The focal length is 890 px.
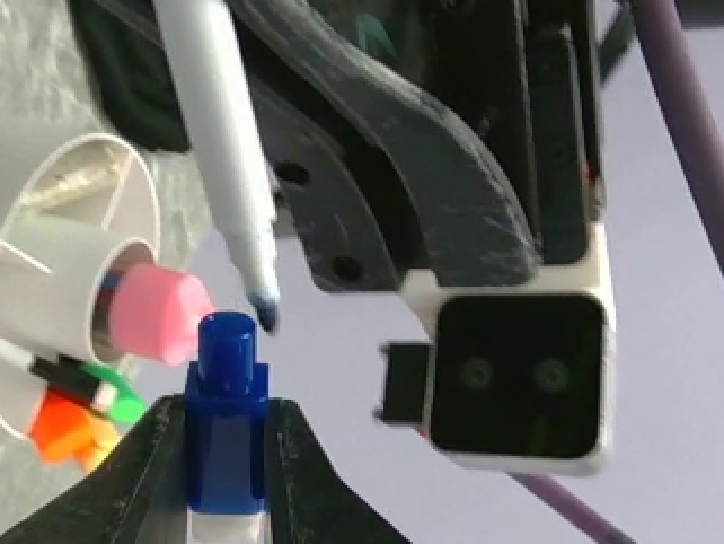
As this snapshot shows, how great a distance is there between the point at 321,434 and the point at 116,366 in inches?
10.90

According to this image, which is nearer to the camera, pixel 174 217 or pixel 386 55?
pixel 386 55

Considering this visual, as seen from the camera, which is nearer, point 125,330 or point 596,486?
point 125,330

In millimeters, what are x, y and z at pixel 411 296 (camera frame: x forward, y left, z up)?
(232, -12, -7)

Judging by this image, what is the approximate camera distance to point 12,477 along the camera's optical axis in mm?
560

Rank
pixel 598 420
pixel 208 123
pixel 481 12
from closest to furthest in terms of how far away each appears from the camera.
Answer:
pixel 208 123 → pixel 481 12 → pixel 598 420

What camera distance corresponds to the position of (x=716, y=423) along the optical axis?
666 mm

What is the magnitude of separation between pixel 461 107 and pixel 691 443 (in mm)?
550

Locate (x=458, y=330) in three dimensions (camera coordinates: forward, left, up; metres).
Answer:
(0.228, -0.024, -0.015)

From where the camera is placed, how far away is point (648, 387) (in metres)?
0.683

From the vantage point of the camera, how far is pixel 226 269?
75.1 cm

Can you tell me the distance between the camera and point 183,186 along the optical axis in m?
0.708

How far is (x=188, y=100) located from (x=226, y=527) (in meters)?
0.069

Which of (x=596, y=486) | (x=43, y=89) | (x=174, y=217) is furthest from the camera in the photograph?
(x=174, y=217)

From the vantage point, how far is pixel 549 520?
634mm

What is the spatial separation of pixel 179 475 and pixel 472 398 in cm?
11.5

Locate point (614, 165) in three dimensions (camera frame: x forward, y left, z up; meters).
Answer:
(0.786, -0.212, 0.089)

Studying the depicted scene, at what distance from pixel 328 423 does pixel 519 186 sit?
51.6cm

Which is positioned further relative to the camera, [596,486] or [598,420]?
[596,486]

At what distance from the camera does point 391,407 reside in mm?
237

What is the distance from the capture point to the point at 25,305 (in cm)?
38.1

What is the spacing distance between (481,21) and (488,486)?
0.523 meters

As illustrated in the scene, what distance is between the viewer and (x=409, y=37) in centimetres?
16.3
